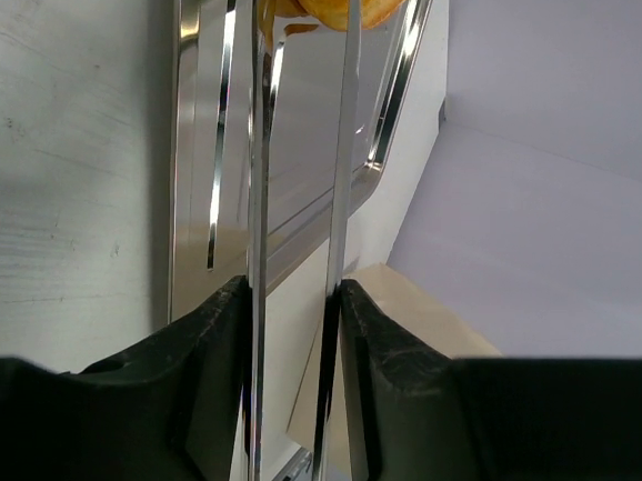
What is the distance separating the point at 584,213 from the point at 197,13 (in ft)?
3.004

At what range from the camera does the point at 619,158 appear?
80.2 centimetres

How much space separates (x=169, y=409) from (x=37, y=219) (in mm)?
93

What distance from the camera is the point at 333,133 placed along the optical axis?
1.113 feet

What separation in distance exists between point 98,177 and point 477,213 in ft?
2.858

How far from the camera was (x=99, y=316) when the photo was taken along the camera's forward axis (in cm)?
17.5

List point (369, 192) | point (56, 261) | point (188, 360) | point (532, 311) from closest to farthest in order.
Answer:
point (188, 360) → point (56, 261) → point (369, 192) → point (532, 311)

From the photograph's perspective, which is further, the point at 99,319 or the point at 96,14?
the point at 99,319

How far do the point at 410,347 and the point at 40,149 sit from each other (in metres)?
0.117

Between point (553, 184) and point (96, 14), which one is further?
point (553, 184)

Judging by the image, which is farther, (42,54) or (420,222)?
(420,222)

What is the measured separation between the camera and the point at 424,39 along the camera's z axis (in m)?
0.494

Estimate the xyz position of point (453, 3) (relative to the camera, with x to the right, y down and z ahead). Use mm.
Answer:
(163, -291, 535)

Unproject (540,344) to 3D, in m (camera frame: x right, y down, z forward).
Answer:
(0.437, 0.208, 0.874)

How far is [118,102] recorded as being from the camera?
144 millimetres

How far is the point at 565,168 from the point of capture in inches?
34.90

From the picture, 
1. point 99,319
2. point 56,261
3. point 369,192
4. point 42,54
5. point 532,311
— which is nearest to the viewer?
point 42,54

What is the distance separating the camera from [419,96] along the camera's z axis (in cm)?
59.1

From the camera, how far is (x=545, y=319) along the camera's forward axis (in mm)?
875

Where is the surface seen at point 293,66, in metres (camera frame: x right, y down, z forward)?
(-0.015, -0.098, 0.243)

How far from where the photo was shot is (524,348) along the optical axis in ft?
2.885

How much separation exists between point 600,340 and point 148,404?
984 mm

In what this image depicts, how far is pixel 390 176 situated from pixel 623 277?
568 mm
